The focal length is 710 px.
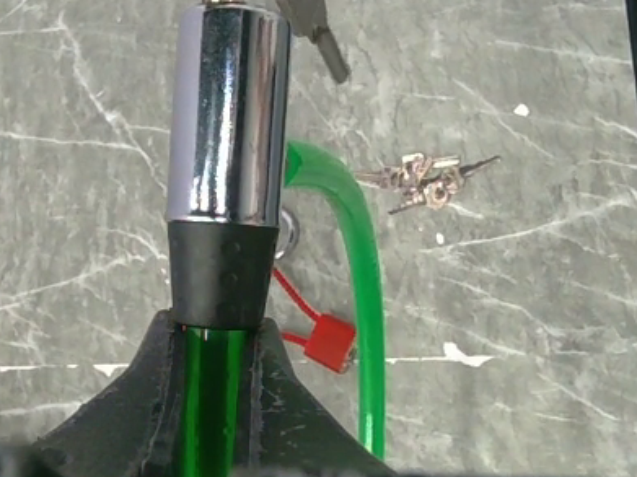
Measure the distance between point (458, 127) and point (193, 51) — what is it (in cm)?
42.3

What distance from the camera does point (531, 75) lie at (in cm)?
51.4

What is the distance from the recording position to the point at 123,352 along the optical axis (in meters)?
0.58

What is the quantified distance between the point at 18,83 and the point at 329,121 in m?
0.36

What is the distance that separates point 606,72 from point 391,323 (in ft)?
0.74

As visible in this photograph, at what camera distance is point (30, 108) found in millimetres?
693

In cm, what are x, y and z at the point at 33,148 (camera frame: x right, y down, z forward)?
(-28.4, -8.9, 67.7)

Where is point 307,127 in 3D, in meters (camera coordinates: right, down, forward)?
(-0.011, -0.089, 0.571)

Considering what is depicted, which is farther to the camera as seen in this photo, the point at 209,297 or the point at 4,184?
the point at 4,184

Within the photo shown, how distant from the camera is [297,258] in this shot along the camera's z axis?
547 millimetres

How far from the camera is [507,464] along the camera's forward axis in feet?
1.51

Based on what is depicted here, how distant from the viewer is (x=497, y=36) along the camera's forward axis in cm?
53.0

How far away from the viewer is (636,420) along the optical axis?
1.444 ft

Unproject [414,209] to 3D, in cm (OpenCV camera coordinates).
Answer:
(6.9, -2.1, 52.2)

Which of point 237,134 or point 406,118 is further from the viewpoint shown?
point 406,118

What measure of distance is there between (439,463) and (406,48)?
1.012 feet

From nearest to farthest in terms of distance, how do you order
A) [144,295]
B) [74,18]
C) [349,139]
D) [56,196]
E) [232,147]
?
[232,147], [349,139], [144,295], [56,196], [74,18]

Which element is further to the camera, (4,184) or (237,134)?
(4,184)

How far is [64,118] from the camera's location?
672mm

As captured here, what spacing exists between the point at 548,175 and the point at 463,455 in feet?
0.65

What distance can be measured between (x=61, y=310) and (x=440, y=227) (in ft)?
1.13

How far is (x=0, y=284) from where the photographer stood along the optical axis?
25.66 inches

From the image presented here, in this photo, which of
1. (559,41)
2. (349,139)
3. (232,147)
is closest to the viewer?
(232,147)
